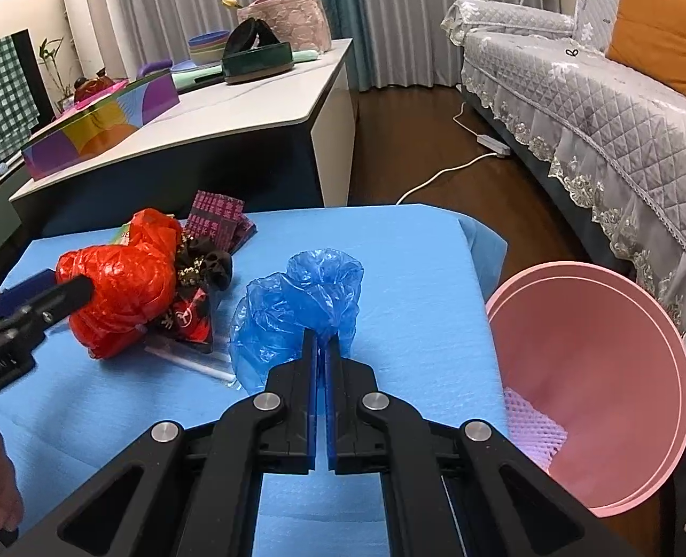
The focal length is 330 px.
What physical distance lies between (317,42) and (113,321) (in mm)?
807

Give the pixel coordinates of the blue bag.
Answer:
(297, 306)

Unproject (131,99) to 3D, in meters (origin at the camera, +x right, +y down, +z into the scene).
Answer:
(-0.322, -0.272, 0.370)

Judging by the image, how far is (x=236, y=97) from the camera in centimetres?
40.6

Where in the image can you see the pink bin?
(602, 335)

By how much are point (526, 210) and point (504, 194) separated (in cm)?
9.4

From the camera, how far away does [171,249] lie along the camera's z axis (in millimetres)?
233

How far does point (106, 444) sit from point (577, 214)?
867 mm

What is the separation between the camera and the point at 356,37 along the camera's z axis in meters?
1.580

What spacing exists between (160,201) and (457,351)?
360 mm

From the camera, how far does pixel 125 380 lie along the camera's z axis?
211 millimetres

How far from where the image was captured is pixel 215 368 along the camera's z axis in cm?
21.4

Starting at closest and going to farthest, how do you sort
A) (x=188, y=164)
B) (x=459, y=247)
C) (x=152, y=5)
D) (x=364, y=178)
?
(x=459, y=247), (x=188, y=164), (x=364, y=178), (x=152, y=5)

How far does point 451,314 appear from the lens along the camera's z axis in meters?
0.228

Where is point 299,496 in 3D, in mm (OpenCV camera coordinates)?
(-21, 121, 151)

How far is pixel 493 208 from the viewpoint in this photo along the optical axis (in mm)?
825

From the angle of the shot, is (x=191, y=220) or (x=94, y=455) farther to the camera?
(x=191, y=220)

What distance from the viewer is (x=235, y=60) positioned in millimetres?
483

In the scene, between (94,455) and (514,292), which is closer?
(94,455)
